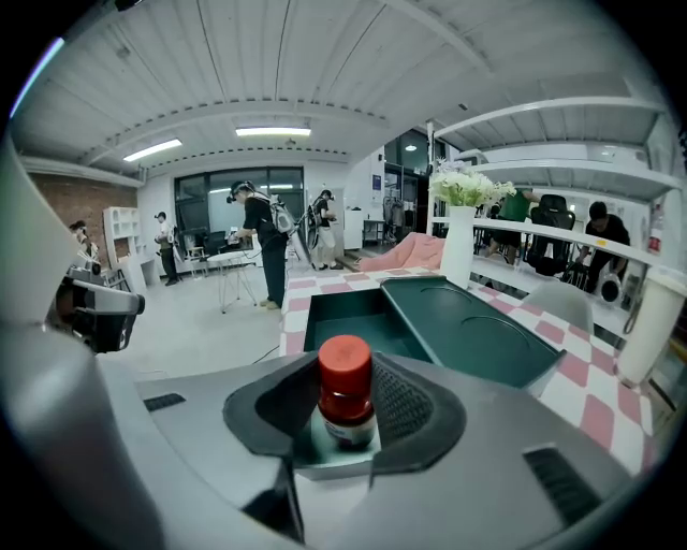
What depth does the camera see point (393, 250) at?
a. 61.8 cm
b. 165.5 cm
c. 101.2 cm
b.
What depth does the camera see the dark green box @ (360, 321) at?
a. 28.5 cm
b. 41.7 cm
a.
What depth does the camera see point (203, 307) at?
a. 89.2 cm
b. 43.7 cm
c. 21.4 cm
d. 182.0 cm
d.
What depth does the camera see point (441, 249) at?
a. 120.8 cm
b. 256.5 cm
a.
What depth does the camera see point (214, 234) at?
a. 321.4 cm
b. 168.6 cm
a.
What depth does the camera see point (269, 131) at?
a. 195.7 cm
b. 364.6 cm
a.
